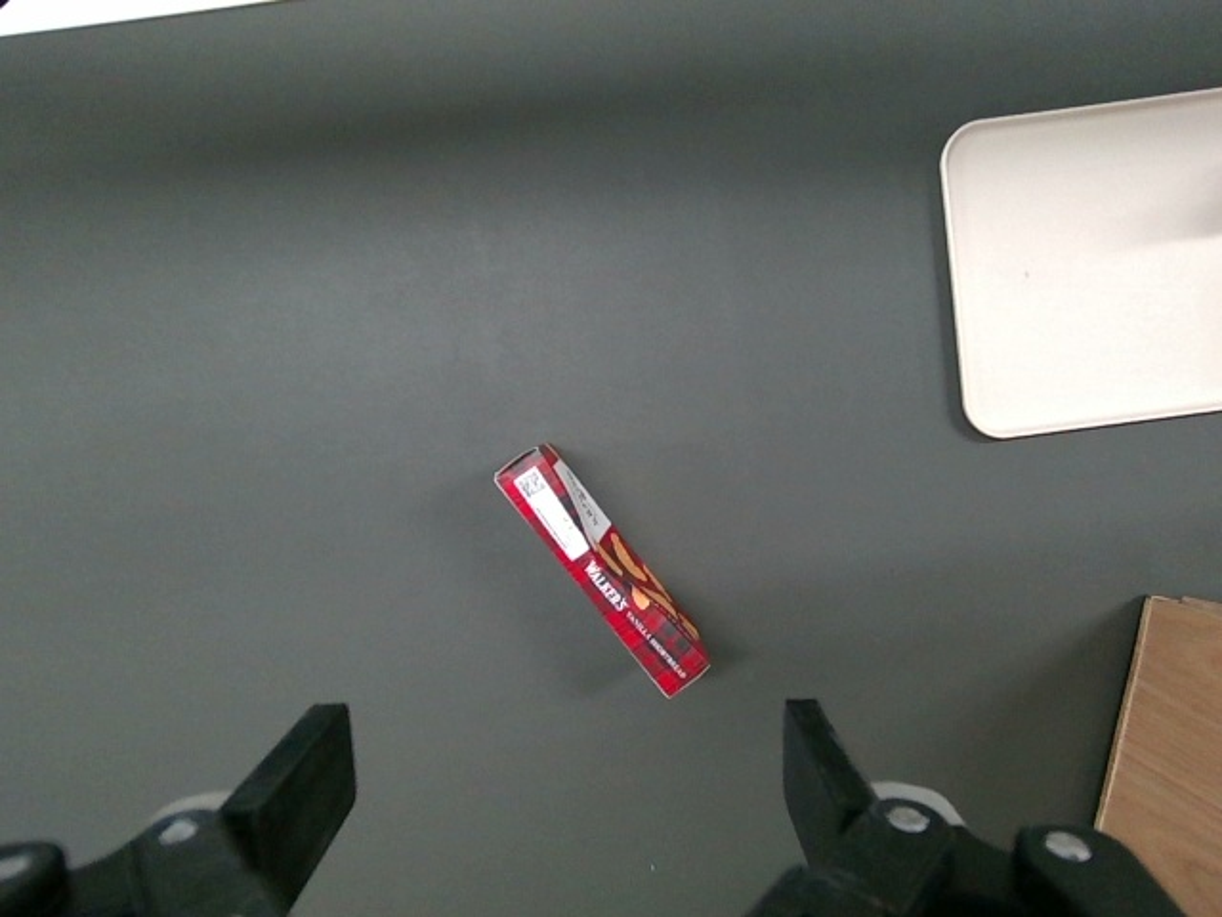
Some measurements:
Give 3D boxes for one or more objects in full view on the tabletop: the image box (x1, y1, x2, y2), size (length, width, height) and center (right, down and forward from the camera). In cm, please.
1. red cookie box: [495, 443, 708, 697], [21.3, 4.8, 10.8], [-0.2, 8.0, 59.5] cm

